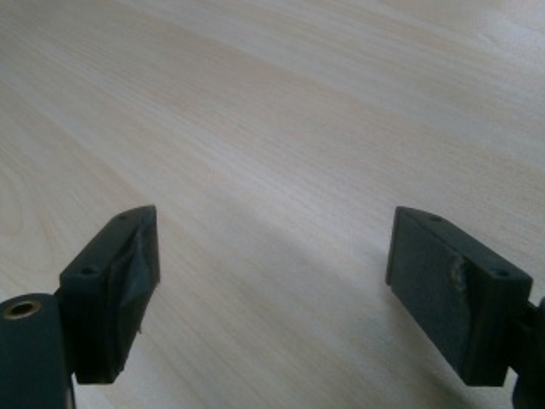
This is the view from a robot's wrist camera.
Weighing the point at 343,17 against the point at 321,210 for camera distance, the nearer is the point at 321,210.
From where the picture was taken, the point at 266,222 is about 5 inches away.
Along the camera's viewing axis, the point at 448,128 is 5 inches out.
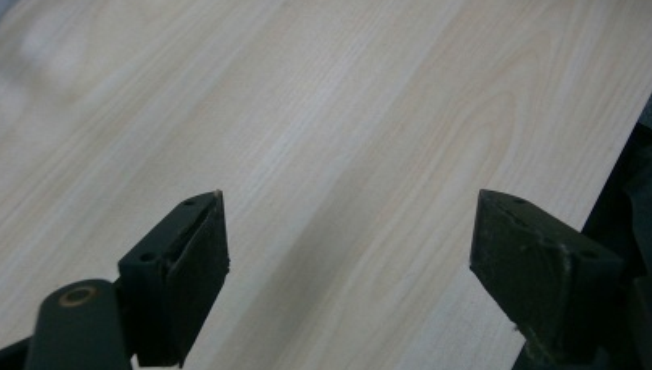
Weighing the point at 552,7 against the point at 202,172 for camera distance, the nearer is the point at 202,172.
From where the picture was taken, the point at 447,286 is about 6 inches away.
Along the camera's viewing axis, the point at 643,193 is 9 inches out.
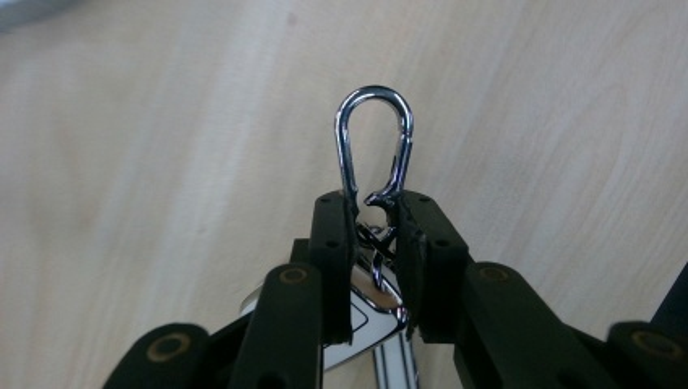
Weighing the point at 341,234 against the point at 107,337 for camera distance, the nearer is the point at 341,234.
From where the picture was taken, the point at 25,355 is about 7 inches away.
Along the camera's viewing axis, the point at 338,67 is 6 inches out.
